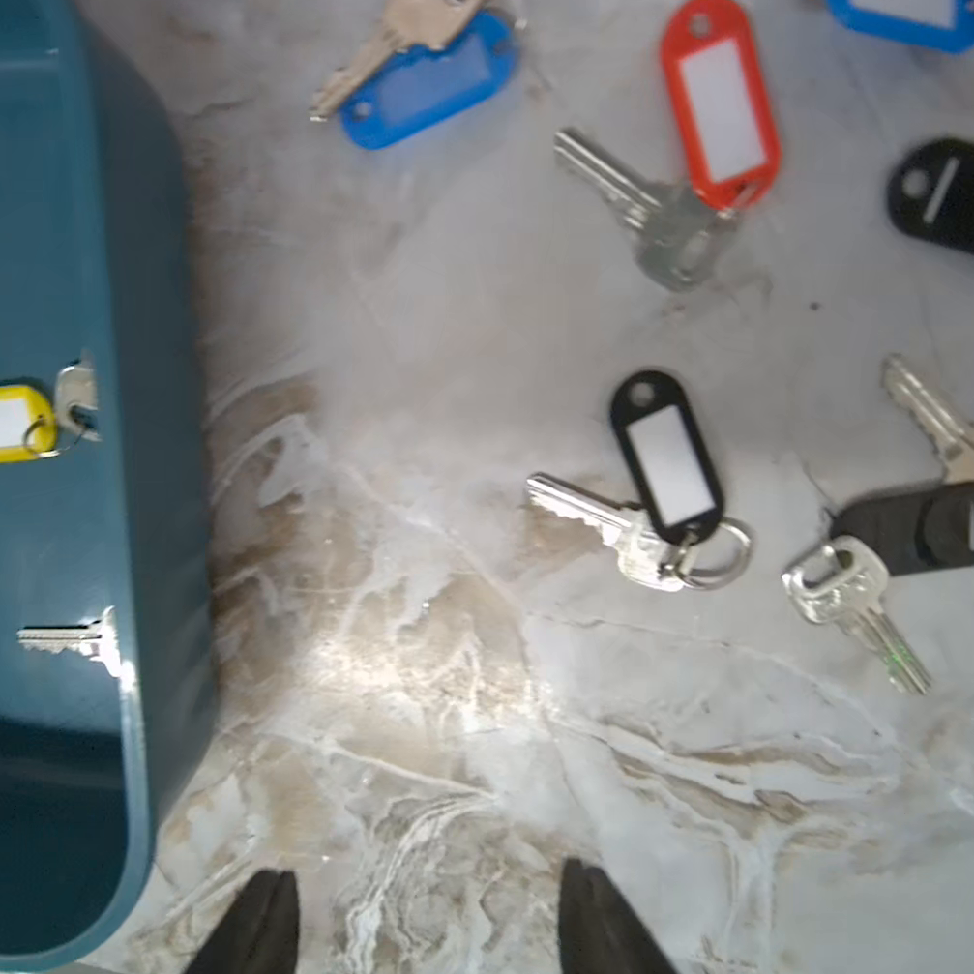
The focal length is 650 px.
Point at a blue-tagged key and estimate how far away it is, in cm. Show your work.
Position in the image: (428, 85)
Edges: (344, 127), (514, 39)
Apparent span = √((514 − 344)² + (127 − 39)²) = 191 px
Physical span ≈ 4.9 cm
Distance from the camera = focal length × physical span ÷ apparent span = 650 × 4.9 ÷ 191 = 16.7 cm
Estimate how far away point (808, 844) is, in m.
0.207
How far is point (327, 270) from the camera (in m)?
0.190
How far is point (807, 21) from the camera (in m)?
0.162
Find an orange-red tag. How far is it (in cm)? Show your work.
Position in the image: (712, 65)
Edges: (674, 112), (765, 90)
Apparent span = √((765 − 674)² + (112 − 90)²) = 94 px
Physical span ≈ 2.2 cm
Distance from the camera = focal length × physical span ÷ apparent span = 650 × 2.2 ÷ 94 = 15.2 cm
